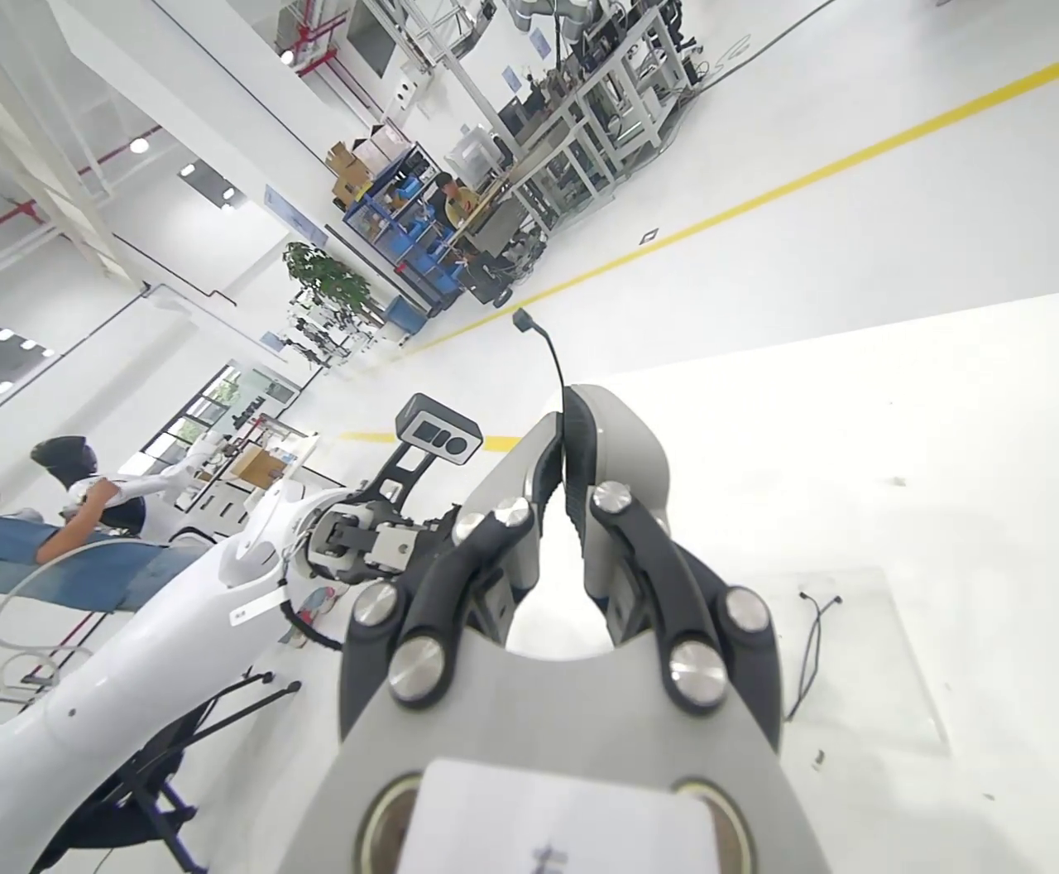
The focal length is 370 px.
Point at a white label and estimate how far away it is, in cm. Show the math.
Position in the image: (480, 818)
Endpoints: (413, 816), (710, 816)
Apparent size = 710 − 413 = 297 px
Actual size ≈ 3.6 cm
Distance = focal length × actual size / apparent size = 370 × 3.6 / 297 = 4.5 cm
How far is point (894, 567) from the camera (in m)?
0.267
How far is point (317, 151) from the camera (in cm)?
425.7
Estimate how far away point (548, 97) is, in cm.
355.7
